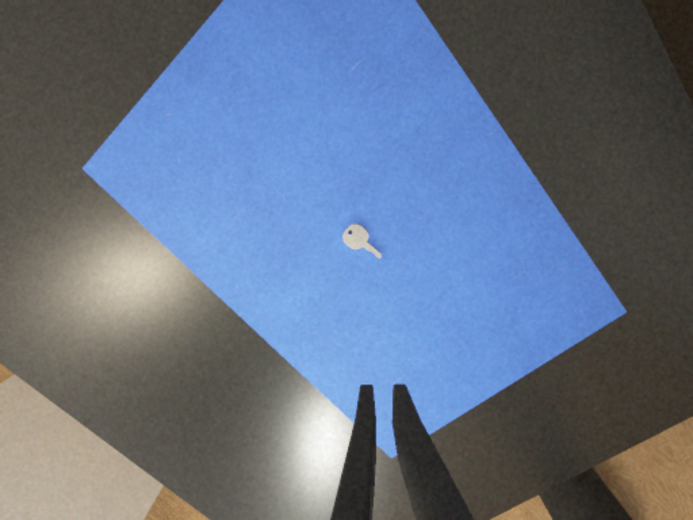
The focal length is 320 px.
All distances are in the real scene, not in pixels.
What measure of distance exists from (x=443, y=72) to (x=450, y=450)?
40.1 cm

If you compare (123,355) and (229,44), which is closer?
(229,44)

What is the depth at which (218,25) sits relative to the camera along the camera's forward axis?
25.3cm

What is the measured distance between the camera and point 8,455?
1.096 m

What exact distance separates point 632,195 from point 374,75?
9.99 inches

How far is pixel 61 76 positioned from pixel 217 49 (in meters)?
0.135

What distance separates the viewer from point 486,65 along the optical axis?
258mm

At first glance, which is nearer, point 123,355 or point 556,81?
point 556,81

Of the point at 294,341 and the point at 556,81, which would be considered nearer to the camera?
the point at 556,81

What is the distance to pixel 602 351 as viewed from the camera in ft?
1.100

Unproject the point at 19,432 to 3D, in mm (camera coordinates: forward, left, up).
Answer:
(1153, 1183, -624)

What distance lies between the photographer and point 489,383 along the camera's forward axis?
350mm

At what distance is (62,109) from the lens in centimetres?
27.4

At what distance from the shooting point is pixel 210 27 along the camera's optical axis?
253 millimetres

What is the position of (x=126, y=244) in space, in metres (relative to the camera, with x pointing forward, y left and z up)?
(0.310, 0.214, 0.015)

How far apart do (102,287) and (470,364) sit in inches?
15.45

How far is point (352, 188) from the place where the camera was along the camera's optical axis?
289 millimetres
